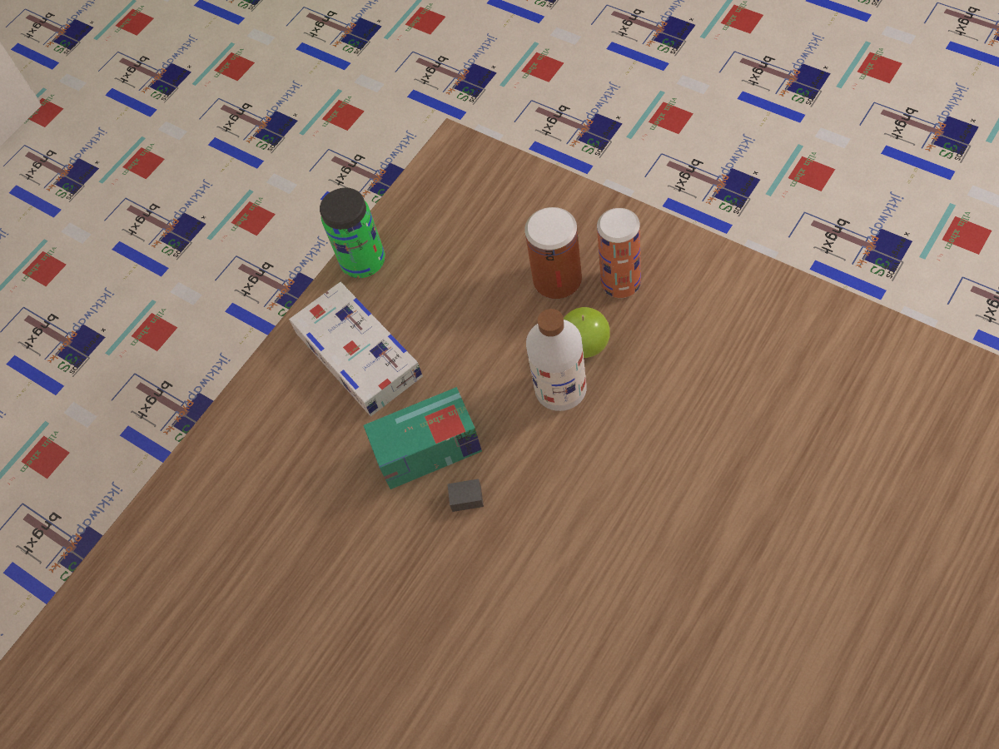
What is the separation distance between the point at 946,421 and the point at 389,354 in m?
0.693

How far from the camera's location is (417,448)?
1381mm

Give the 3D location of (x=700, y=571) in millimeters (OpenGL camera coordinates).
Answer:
(233, -228, -1333)

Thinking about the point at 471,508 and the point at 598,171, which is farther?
the point at 598,171

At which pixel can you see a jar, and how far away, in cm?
(352,232), 150.0 cm

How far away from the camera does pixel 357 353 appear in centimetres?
148.9

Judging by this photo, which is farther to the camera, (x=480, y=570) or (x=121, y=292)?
(x=121, y=292)

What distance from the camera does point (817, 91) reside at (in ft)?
8.090

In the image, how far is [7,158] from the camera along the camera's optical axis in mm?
2650

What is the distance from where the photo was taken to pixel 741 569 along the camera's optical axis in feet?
4.359

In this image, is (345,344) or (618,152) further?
(618,152)

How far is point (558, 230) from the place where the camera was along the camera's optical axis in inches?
56.84

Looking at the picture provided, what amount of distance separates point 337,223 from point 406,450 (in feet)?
1.050

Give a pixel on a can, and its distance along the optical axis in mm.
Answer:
(554, 252), 1442 mm

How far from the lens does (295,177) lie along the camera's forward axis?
2.519 m

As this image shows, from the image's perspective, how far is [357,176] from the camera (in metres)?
2.500

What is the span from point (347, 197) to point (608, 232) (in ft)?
1.139

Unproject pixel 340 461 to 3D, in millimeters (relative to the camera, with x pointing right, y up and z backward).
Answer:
(-201, -110, -1458)

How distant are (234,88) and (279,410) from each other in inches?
55.39
